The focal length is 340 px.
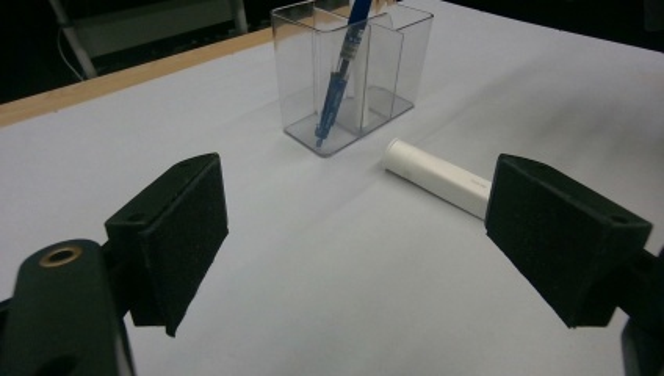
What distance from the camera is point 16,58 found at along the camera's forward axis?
131.8 cm

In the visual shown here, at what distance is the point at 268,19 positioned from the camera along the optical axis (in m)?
2.344

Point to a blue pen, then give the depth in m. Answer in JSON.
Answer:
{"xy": [337, 77], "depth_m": 0.242}

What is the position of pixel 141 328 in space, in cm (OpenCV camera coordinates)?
(-10.1, 7.4, 18.0)

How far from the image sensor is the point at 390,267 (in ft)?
0.684

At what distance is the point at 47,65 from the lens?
1.373m

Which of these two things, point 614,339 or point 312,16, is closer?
point 614,339

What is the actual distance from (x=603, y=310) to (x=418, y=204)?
17.2 centimetres

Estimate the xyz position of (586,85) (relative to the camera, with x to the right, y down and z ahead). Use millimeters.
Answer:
(286, -116, 379)

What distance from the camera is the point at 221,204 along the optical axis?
3.84 inches

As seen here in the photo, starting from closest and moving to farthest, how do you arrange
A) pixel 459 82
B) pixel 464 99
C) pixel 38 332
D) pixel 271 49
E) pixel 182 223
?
pixel 38 332 → pixel 182 223 → pixel 464 99 → pixel 459 82 → pixel 271 49

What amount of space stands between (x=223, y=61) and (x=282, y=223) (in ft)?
0.910

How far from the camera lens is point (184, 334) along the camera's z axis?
178mm

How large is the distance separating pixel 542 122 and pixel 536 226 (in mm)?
293

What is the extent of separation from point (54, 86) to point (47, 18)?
0.921 ft

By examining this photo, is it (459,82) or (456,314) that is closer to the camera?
(456,314)

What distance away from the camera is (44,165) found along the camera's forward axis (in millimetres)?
276

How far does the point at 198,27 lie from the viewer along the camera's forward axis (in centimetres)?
166.3
